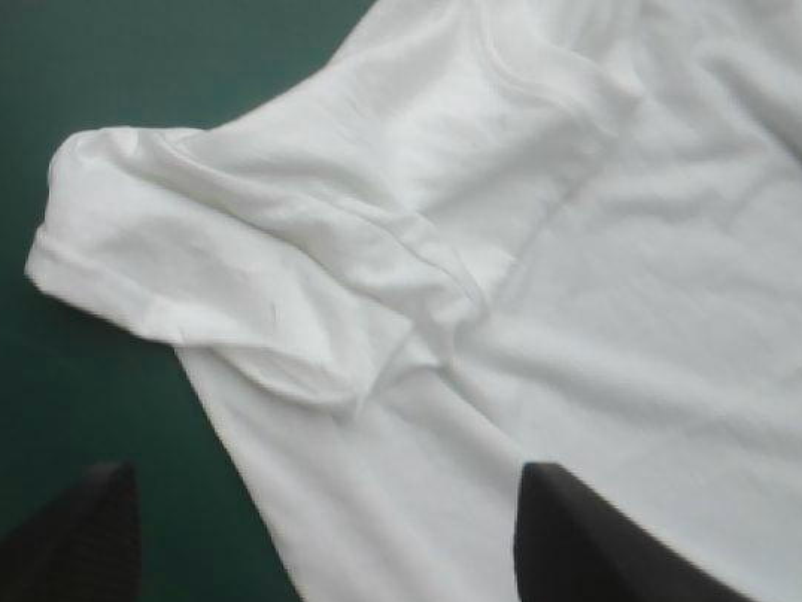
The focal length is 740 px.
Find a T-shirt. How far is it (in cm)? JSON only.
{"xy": [506, 242], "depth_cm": 31.7}
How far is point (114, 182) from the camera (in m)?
0.304
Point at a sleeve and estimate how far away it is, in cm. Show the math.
Pixel: (297, 239)
Opposite edges: (109, 318), (579, 112)
Size in pixels = sqrt((579 - 109)**2 + (318 - 112)**2) = 513 px
True size ~ 22.0 cm
Distance = focal length * true size / size in pixels = 740 * 22.0 / 513 = 31.7 cm
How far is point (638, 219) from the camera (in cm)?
32.3
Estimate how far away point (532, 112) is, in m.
0.325
